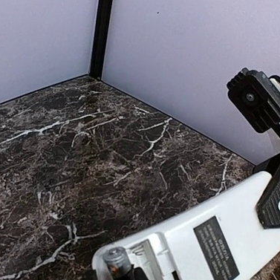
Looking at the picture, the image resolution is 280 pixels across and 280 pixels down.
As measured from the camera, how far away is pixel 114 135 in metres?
0.52

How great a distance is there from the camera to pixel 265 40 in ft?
1.62

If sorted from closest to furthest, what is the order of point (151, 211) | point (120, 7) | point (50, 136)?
point (151, 211) < point (50, 136) < point (120, 7)

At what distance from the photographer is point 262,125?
0.678 feet

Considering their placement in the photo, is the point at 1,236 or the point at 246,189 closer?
the point at 246,189

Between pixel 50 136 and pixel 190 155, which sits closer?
pixel 50 136

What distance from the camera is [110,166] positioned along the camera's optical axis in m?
0.45

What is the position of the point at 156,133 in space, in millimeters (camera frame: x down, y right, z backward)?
(-15, 36, -562)

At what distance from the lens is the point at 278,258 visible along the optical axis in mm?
352

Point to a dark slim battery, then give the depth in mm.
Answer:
[114,257], 94 mm

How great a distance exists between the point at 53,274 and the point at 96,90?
50.1 cm

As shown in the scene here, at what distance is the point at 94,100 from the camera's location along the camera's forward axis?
626 mm

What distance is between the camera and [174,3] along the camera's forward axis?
1.914 ft

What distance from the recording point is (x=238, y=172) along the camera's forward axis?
20.12 inches

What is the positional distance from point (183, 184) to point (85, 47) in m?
0.52

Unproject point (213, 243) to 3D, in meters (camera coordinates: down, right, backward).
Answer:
(0.052, 0.039, -0.120)

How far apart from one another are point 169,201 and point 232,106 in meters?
0.32
